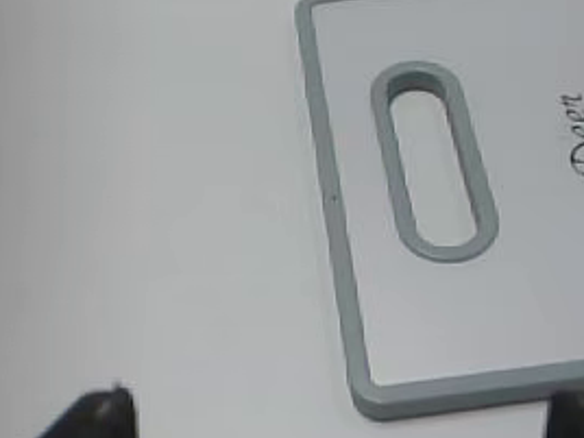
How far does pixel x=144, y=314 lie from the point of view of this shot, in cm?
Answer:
41.1 centimeters
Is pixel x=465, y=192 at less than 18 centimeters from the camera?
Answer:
No
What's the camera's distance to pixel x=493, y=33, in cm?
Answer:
48.4 centimeters
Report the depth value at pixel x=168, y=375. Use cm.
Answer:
39.3 centimeters
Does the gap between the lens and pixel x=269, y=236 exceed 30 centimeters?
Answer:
Yes
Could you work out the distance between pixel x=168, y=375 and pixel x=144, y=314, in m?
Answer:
0.030 meters
